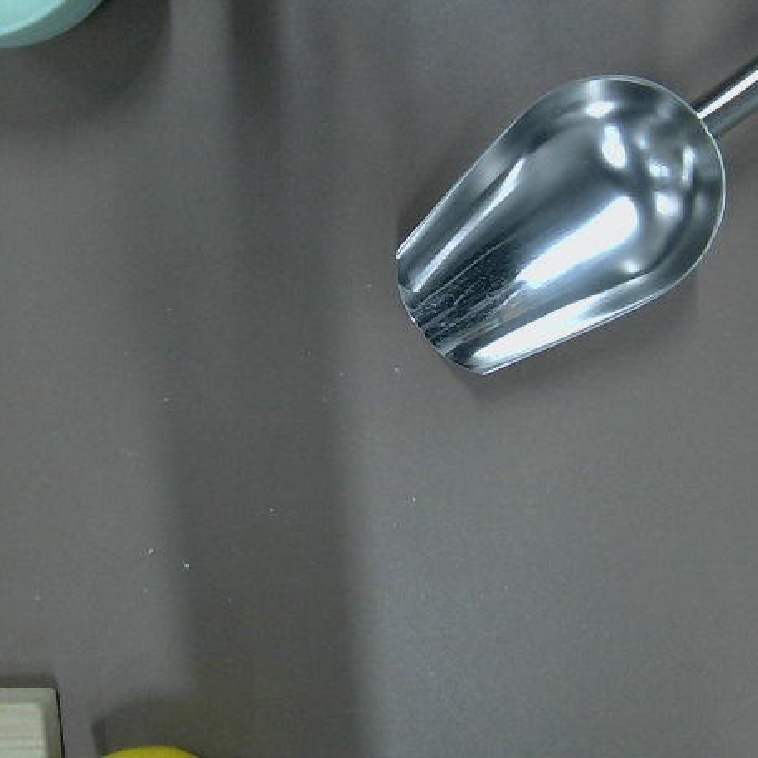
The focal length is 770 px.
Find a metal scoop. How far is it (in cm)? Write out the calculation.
Pixel: (573, 226)
Opposite edges: (592, 78), (723, 209)
Size in the image = √((723 - 592)² + (209 - 78)²) = 185 px
Real size ≈ 7.7 cm
Distance = focal length · real size / size in the image = 770 · 7.7 / 185 = 32.0 cm
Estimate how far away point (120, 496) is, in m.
0.385
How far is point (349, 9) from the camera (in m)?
0.369
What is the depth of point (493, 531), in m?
0.374
